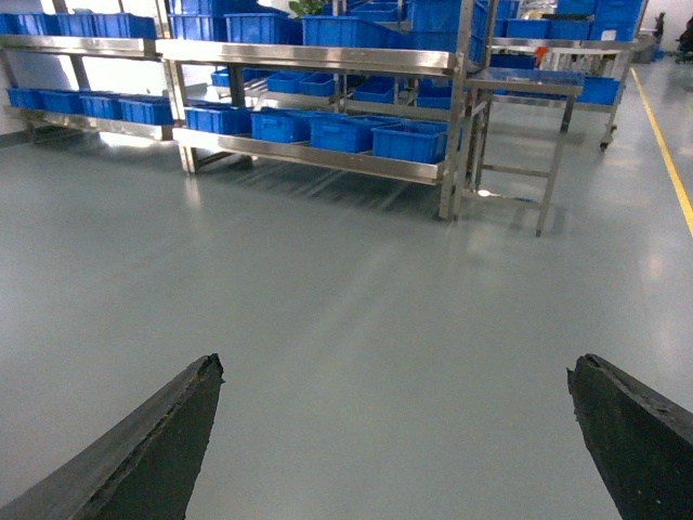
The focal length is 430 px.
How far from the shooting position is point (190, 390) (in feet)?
0.27

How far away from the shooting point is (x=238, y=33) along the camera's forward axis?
8.066 feet

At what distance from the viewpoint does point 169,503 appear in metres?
0.08

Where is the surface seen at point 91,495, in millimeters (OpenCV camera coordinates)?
(-37, 32, 61)

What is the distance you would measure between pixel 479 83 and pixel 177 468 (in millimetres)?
2341

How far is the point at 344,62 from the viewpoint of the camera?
2.19m

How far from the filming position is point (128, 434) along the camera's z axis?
7.2 centimetres

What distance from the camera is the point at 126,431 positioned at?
0.07 m

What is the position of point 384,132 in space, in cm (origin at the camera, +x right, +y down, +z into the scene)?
(16.8, -73.1, 232.4)

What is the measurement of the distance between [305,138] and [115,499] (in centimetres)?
288.3

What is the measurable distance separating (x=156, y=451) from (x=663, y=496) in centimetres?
8.6

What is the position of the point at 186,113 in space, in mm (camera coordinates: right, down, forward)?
(-1100, -1032, 2862)

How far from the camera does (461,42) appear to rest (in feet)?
6.70

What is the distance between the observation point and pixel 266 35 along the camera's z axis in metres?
2.38

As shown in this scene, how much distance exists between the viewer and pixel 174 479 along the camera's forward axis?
0.261ft
